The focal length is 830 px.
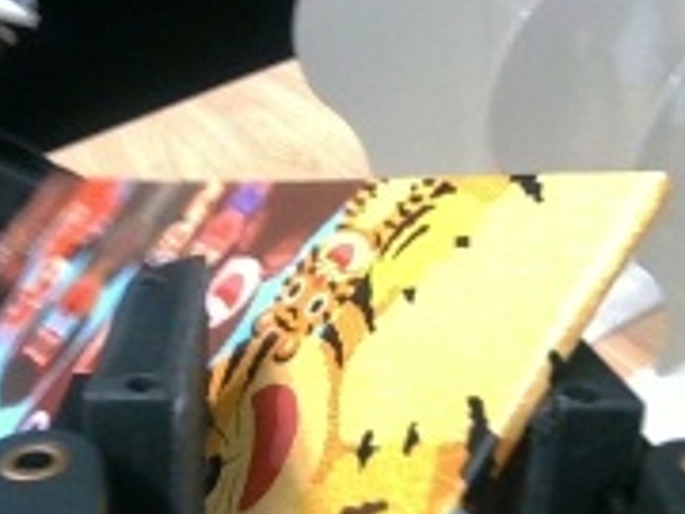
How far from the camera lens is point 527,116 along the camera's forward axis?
31.3 cm

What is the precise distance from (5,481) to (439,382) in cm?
4.6

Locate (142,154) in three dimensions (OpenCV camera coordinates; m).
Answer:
(-0.140, -0.071, 0.568)

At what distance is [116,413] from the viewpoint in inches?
2.95

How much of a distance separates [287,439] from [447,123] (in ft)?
0.963

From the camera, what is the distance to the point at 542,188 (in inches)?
4.55

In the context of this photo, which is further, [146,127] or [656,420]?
[146,127]

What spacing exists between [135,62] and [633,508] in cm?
105.4

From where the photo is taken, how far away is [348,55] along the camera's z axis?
1.111 feet

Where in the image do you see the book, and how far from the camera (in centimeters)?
[390,355], 10.1 centimeters

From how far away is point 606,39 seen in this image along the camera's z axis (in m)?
0.316

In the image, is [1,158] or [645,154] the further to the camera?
[1,158]

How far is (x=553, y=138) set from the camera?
0.324 m

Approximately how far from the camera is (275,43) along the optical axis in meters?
1.177

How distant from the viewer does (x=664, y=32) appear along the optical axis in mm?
327

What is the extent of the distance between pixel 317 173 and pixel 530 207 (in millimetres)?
408

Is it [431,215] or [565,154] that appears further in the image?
[565,154]

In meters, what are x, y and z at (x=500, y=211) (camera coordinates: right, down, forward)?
(0.021, -0.006, 0.116)
